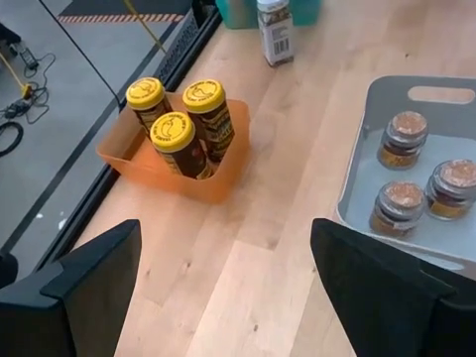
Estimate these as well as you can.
Q: Estimate the distance between the fingertips and the yellow-lidded jars near (182, 117).
A) 26.3 centimeters
B) 48.9 centimeters
A: A)
Q: Does the hand's line of travel pass the orange bin near (223, 178) at a distance of 5 centimeters or less?
A) Yes
B) No
A: B)
Q: Side offset from my fingertips to the brown-lidded jars near (455, 188)?
A) 22.2 centimeters right
B) 22.2 centimeters left
A: A)
Q: Teleop check — nudging the hand 15 centimeters forward, would it still be short of the orange bin near (223, 178)?
A) No
B) Yes
A: B)
Q: From this vantage point, how far off is the brown-lidded jars near (455, 188)?
A) 28.2 centimeters
B) 48.3 centimeters
A: A)
